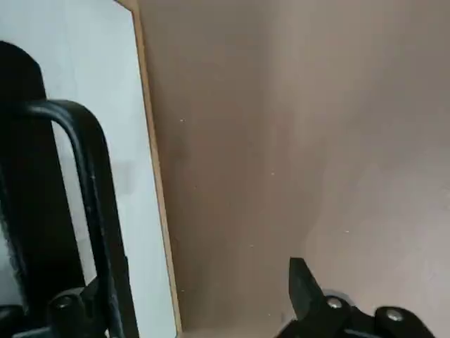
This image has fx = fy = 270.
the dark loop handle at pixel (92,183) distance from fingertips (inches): 3.5
